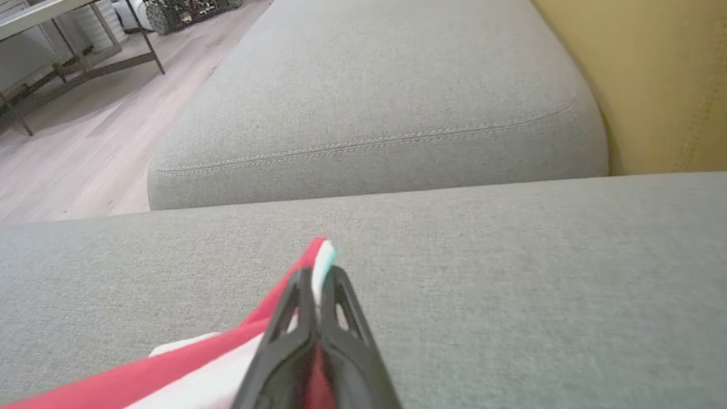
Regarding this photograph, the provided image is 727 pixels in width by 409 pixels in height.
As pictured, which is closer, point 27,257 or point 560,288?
point 560,288

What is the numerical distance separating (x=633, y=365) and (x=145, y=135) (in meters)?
1.664

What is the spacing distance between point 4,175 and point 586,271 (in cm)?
206.5

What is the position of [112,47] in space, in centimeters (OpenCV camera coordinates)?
(-176.6, -111.9, 276.6)

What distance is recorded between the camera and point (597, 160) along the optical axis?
45.2 centimetres

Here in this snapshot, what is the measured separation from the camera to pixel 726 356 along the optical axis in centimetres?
16.5

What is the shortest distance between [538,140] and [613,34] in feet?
0.455

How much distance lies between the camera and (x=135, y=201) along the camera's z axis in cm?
111.9

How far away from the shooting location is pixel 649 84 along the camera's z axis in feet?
1.341

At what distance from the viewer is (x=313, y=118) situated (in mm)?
479

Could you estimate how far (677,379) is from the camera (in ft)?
0.525

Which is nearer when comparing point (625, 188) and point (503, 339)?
point (503, 339)

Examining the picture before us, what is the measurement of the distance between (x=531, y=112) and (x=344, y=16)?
394 mm

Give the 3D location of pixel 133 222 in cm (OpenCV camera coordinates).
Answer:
(-20.6, 1.6, 34.2)

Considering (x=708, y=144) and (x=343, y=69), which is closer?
(x=708, y=144)

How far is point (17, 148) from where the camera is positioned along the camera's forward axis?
1.729 m

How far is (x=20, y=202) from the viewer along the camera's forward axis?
4.200 feet

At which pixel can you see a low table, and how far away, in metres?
(57, 9), 1.673 metres

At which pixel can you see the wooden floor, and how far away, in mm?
[57, 166], 1449 mm
